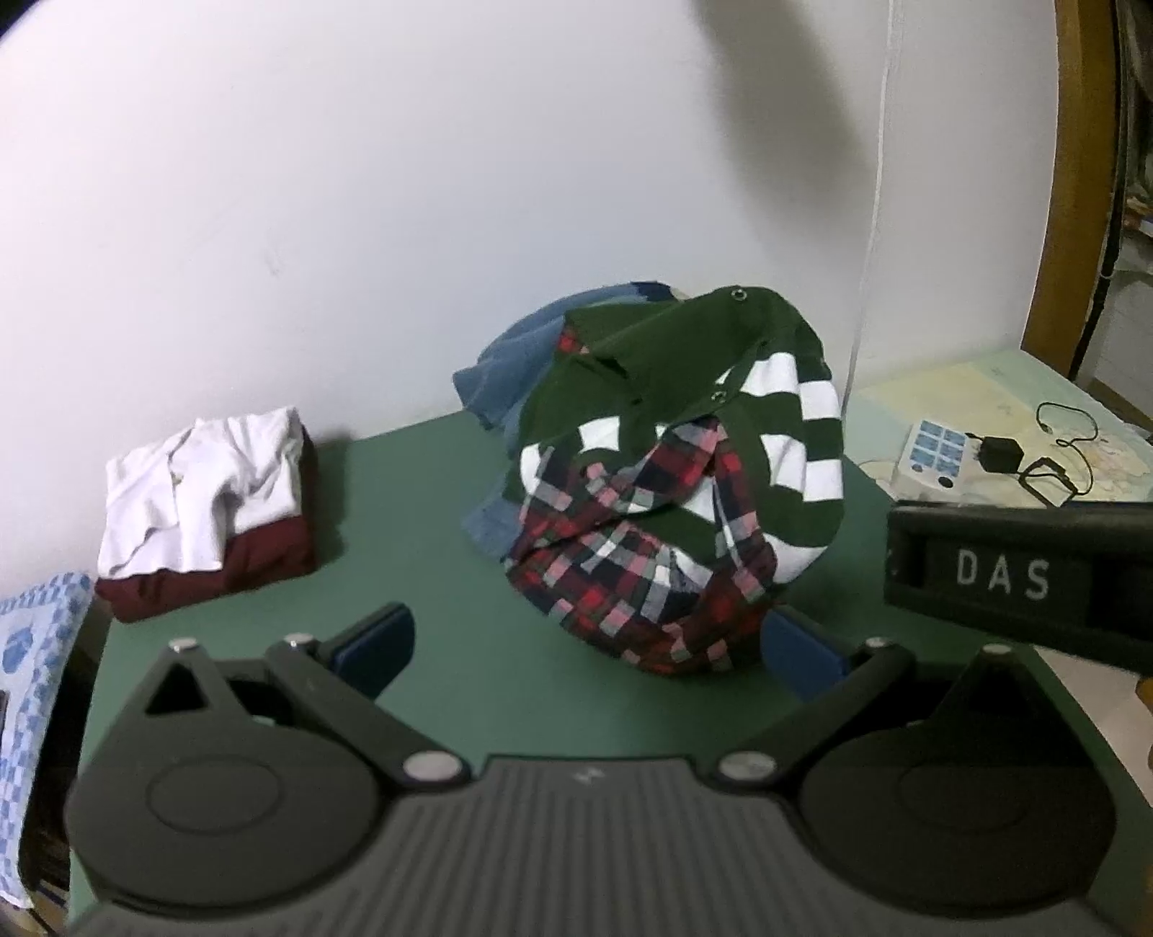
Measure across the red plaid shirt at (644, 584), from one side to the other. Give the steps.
Real size ≈ 13.9 cm
Opposite edges: (621, 470), (663, 673)
Size in pixels = √((663 − 621)² + (673 − 470)²) = 207 px
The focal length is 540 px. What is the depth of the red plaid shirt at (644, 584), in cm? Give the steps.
Depth = focal length × real size ÷ size in pixels = 540 × 13.9 ÷ 207 = 36.3 cm
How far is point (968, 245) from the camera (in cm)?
72.0
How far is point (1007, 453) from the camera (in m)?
0.617
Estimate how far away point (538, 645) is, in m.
0.367
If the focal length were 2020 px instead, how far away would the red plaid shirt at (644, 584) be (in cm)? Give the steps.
Depth = focal length × real size ÷ size in pixels = 2020 × 13.9 ÷ 207 = 135.6 cm
